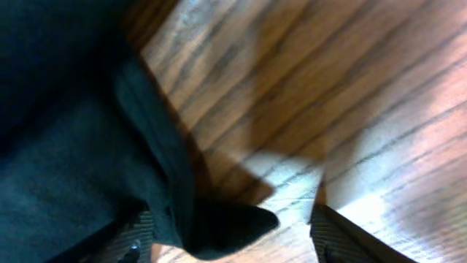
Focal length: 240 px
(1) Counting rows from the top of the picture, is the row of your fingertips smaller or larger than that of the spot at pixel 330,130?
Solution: larger
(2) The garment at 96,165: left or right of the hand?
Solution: left
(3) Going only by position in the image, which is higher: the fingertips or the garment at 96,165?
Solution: the garment at 96,165
